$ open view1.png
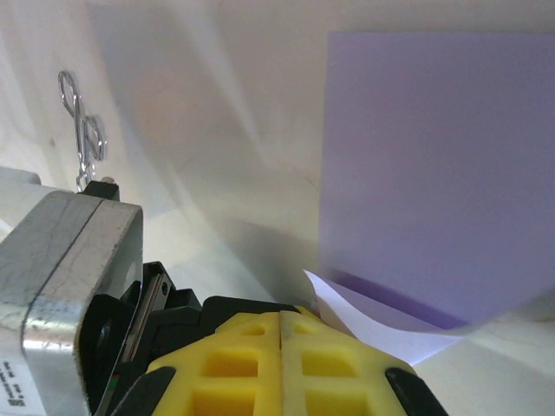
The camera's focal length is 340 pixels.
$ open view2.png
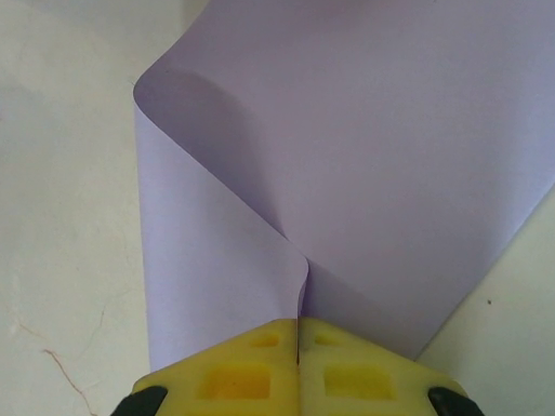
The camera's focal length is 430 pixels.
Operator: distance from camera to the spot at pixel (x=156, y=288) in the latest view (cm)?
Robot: 12.8 centimeters from the camera.
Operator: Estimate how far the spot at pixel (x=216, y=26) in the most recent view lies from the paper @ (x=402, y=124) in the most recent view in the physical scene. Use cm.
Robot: Approximately 6.3 centimeters.
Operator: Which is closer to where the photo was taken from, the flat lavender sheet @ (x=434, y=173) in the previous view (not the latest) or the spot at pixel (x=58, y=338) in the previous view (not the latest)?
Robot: Going with the spot at pixel (x=58, y=338) in the previous view (not the latest).
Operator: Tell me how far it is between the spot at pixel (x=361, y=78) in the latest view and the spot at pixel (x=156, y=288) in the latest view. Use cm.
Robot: Somewhere around 8.3 centimeters.
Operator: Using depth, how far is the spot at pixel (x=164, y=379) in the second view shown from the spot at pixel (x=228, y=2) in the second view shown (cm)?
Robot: Estimated: 9.6 centimeters.
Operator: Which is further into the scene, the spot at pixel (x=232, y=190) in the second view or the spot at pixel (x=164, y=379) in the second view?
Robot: It's the spot at pixel (x=232, y=190) in the second view.
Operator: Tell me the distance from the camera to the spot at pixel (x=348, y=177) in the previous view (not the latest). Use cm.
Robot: Somewhere near 11.3 centimeters.
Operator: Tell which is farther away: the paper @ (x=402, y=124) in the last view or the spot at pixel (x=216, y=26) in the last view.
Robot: I think the spot at pixel (x=216, y=26) in the last view.
